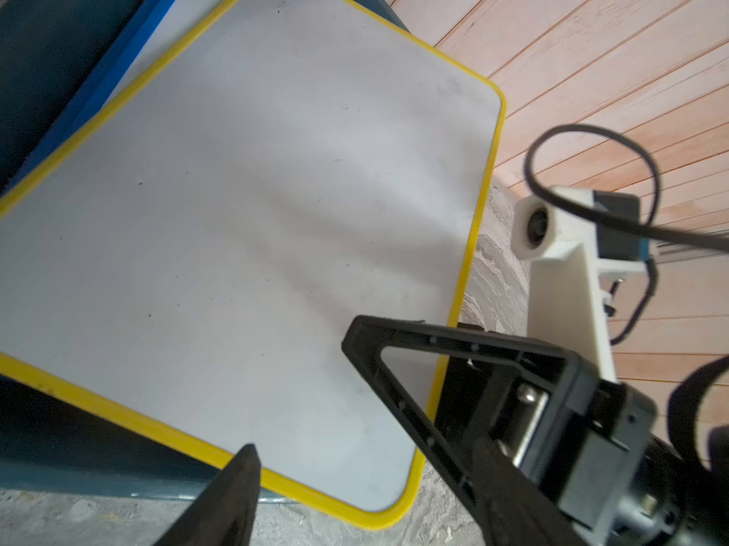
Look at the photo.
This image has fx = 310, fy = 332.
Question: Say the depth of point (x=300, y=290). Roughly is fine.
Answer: 16 cm.

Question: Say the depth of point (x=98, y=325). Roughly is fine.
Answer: 13 cm.

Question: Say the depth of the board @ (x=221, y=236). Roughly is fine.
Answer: 16 cm.

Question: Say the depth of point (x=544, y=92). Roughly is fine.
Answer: 39 cm.

